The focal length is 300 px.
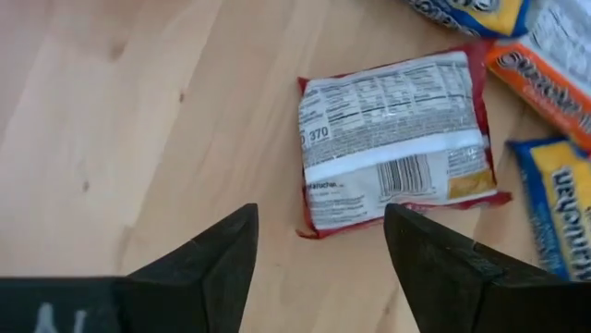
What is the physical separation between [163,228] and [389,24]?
0.213 meters

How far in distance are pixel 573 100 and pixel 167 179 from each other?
27.3cm

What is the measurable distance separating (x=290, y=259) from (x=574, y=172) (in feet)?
0.685

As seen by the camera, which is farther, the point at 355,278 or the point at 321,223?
the point at 355,278

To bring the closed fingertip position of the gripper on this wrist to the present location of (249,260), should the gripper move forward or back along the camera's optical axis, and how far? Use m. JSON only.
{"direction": "back", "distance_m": 0.018}

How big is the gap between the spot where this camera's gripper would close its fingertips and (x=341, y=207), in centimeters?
6.9

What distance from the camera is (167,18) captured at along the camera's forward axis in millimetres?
197

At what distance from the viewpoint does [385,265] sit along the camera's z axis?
0.715ft

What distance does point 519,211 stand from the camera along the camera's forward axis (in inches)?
9.10

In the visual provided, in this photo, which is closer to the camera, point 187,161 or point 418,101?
point 418,101

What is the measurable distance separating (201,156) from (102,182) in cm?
6.5

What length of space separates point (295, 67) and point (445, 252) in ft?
0.551

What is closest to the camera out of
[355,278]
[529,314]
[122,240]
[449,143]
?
[529,314]

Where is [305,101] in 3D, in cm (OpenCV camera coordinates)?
(0.5, -4.3, 18.8)

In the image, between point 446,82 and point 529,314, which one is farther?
point 446,82

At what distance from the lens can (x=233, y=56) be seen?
202 mm

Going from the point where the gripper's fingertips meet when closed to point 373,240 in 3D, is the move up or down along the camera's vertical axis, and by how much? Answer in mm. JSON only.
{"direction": "down", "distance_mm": 33}

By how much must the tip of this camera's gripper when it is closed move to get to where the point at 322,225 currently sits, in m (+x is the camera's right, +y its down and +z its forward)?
(0.005, 0.015, 0.074)

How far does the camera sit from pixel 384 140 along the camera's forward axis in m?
0.173

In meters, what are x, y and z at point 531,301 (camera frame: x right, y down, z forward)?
(0.039, 0.022, 0.049)

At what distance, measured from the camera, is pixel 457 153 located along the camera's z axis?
0.565 feet

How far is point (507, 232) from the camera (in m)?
0.230

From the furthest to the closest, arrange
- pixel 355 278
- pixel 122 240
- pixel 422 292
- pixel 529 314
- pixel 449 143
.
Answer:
pixel 355 278
pixel 122 240
pixel 449 143
pixel 422 292
pixel 529 314

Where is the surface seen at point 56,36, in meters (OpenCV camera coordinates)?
(-0.154, -0.085, 0.188)

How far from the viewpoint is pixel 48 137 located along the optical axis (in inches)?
7.43

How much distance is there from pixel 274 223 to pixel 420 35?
17.3 cm

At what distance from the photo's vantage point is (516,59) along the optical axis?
191 millimetres
